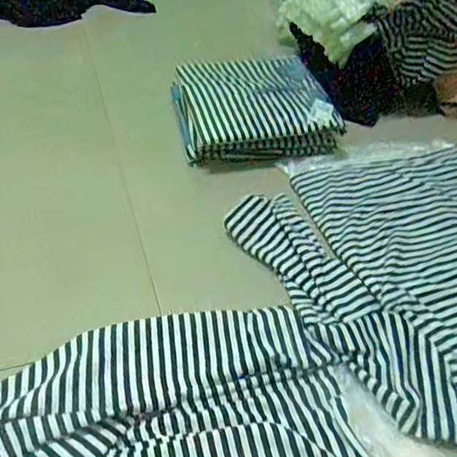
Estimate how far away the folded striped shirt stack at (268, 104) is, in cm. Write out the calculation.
Edge pixels: (176, 122), (336, 109)
Physical size ≈ 29.9 cm
Apparent size = √((336 - 176)² + (122 - 109)²) = 161 px
Focal length ≈ 480 px
Distance from the camera = focal length × physical size / apparent size = 480 × 29.9 / 161 = 89.1 cm
